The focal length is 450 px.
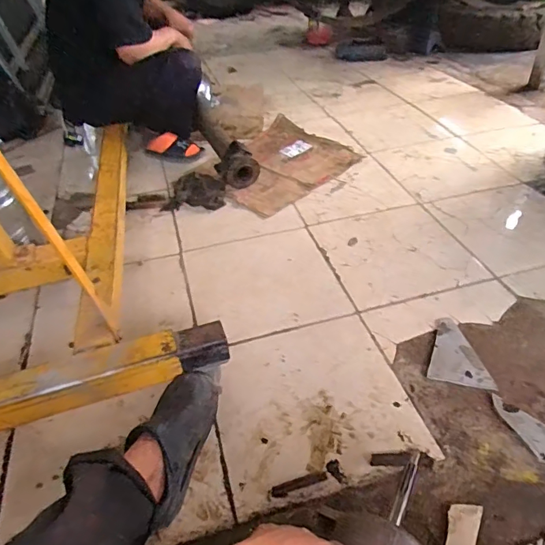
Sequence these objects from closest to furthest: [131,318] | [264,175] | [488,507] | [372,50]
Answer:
[488,507], [131,318], [264,175], [372,50]

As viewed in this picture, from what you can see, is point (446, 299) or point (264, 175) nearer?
point (446, 299)

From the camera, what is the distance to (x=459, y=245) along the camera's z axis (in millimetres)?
1299

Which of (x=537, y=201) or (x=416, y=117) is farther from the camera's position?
(x=416, y=117)

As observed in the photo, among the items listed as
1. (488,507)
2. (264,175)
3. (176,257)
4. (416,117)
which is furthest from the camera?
(416,117)

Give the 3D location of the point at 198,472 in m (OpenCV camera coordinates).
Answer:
(-0.135, 0.366, 0.820)

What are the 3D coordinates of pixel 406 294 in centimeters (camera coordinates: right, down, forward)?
(34.6, 5.6, 115.8)

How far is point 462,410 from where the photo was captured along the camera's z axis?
0.90 m

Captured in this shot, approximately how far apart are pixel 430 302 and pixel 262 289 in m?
0.43

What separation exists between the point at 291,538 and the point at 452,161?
61.99 inches

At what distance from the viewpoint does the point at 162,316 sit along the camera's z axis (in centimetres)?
112.9

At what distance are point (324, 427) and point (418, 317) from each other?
38.7 cm

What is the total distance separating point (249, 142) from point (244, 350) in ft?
3.11

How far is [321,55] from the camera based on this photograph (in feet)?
8.35

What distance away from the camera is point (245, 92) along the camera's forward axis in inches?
87.10

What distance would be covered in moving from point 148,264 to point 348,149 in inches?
37.02

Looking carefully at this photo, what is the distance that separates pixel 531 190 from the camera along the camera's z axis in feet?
4.81

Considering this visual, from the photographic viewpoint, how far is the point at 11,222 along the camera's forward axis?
1.13 meters

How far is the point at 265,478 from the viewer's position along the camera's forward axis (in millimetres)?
811

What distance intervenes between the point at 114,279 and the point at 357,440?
634 mm

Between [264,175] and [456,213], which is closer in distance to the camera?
[456,213]

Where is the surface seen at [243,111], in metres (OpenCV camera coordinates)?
(-0.142, -0.800, 2.226)

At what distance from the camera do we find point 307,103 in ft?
7.05
